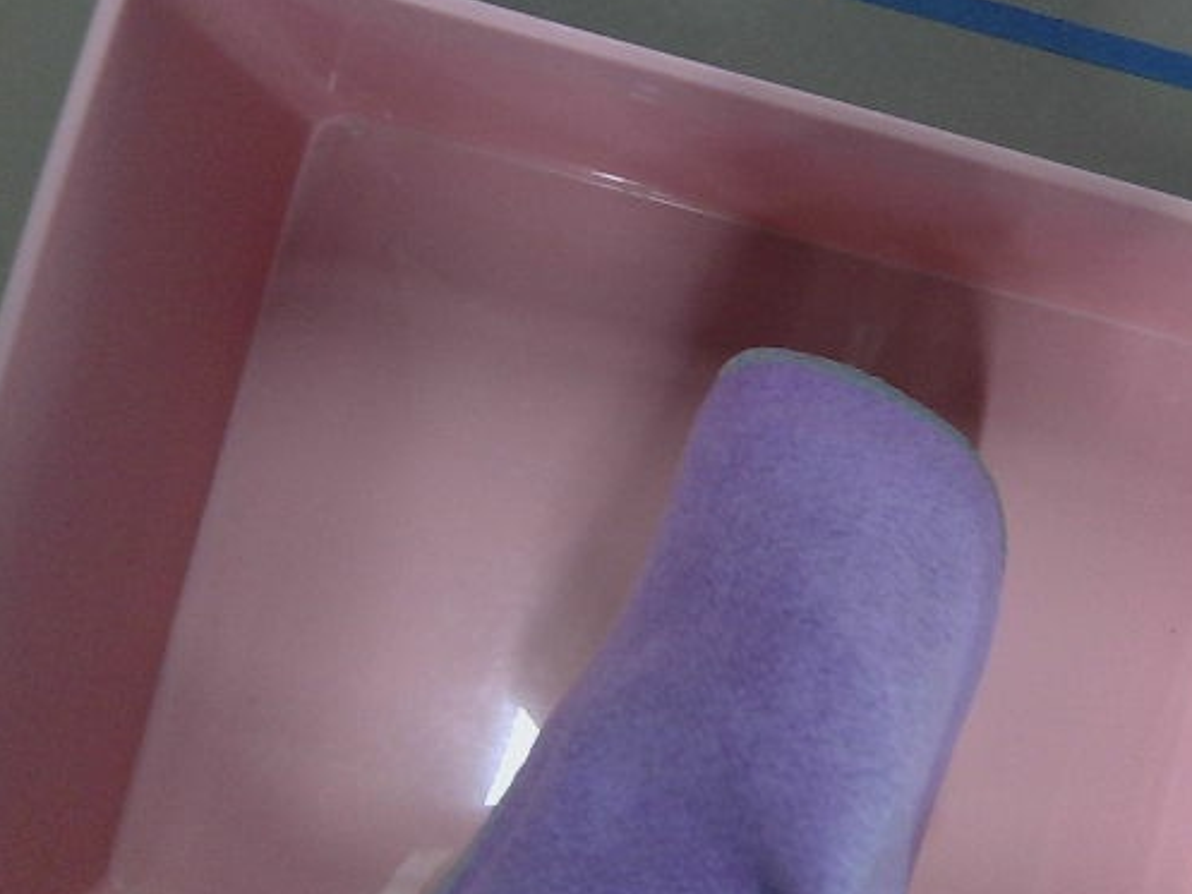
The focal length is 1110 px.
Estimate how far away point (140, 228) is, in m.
0.23
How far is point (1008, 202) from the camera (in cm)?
23.7
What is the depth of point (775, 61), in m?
0.32
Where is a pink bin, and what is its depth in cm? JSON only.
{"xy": [173, 269], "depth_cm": 25.2}
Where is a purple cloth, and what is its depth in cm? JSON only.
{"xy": [771, 701], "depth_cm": 19.9}
